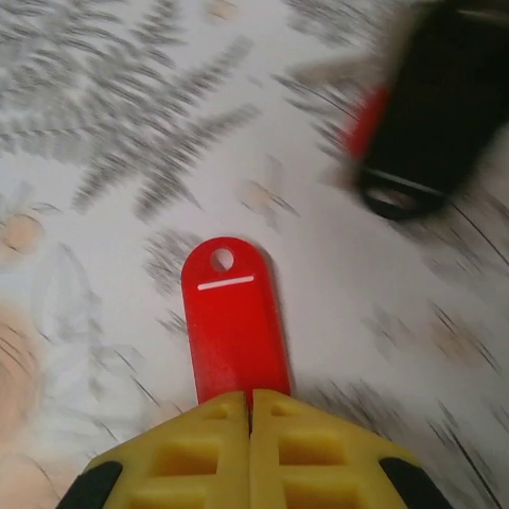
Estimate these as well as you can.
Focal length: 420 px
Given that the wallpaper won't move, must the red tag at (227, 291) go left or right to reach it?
left
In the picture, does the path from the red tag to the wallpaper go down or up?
up
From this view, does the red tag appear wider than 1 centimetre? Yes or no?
yes
